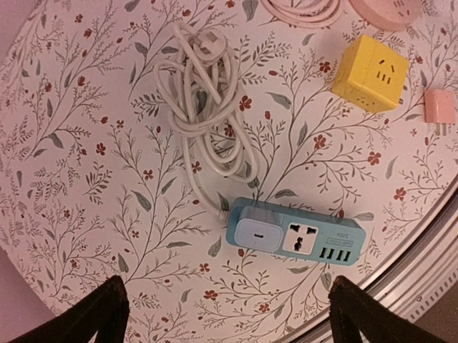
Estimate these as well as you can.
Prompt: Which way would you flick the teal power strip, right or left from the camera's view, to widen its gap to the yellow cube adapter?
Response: left

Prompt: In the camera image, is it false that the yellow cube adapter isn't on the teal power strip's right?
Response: yes

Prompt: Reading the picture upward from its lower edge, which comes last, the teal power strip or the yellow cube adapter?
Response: the yellow cube adapter

